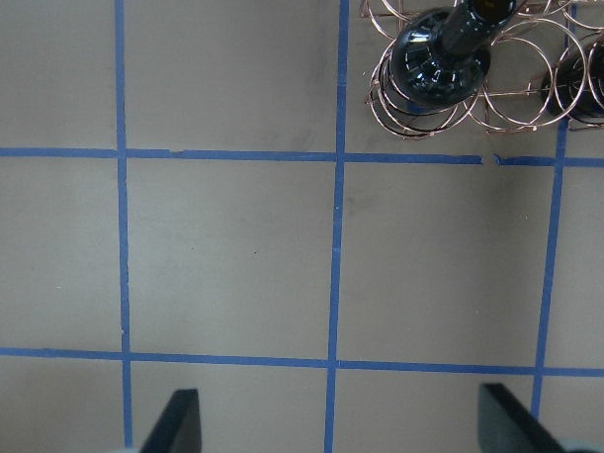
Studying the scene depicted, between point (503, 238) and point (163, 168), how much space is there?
1.274ft

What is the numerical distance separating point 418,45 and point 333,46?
187 millimetres

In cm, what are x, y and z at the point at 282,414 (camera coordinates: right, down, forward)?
(-2.4, 22.6, 54.8)

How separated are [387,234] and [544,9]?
0.935 ft

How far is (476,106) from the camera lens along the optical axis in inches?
19.21

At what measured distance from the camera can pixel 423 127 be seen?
1.606 ft

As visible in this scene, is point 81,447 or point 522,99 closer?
point 522,99

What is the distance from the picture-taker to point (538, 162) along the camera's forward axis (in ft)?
1.622

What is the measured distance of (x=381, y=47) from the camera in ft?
1.596

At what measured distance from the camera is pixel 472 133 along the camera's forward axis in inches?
19.41

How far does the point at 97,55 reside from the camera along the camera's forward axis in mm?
501

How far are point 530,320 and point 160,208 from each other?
0.440 meters

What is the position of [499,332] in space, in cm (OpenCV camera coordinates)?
(22.7, 12.2, 52.2)

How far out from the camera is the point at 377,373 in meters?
0.536

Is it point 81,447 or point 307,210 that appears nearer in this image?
point 307,210

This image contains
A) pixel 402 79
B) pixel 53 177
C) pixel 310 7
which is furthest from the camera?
pixel 53 177

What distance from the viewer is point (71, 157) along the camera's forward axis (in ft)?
1.698

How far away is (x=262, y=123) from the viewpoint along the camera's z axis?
0.502 m

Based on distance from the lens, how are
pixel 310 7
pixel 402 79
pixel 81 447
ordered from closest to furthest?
pixel 402 79 < pixel 310 7 < pixel 81 447

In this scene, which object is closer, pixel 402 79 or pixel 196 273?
pixel 402 79

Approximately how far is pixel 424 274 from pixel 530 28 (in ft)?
0.933

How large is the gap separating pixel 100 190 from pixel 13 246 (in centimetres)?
12.7

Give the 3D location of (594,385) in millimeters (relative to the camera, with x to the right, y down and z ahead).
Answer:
(340, 184, 525)
